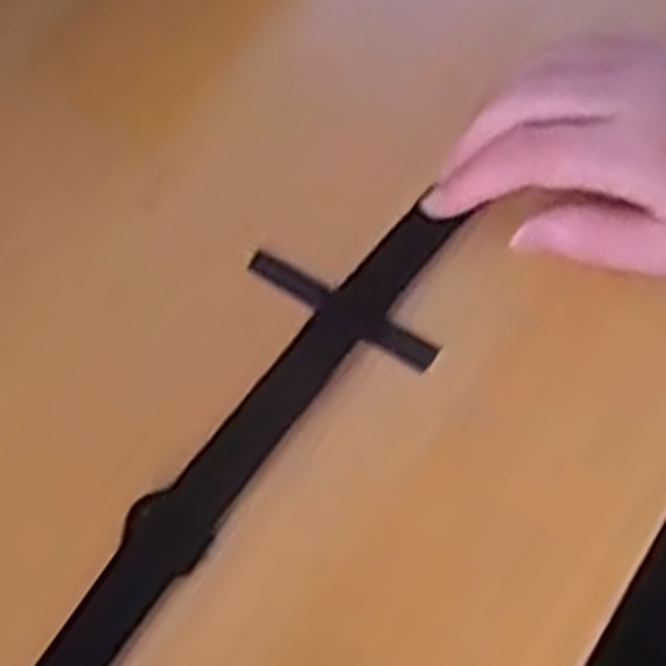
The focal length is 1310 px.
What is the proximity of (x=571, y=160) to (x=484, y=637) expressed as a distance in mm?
153

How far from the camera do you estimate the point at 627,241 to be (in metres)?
0.433

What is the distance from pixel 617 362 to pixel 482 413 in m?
0.049

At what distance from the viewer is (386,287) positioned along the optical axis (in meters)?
0.437

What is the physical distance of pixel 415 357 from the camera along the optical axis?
1.408 feet

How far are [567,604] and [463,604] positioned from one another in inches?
1.25

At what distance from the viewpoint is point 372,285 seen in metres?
0.437

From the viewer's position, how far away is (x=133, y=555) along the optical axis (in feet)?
1.294

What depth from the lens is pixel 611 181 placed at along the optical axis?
1.386ft

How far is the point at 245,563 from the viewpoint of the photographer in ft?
1.296

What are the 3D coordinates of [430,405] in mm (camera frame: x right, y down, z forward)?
(31, 23, 424)

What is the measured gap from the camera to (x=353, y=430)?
41.7 centimetres

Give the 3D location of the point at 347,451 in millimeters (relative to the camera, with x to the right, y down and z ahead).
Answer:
(5, 37, 414)

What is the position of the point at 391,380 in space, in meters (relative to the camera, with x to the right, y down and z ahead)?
(0.019, 0.015, 0.426)

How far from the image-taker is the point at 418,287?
438 millimetres
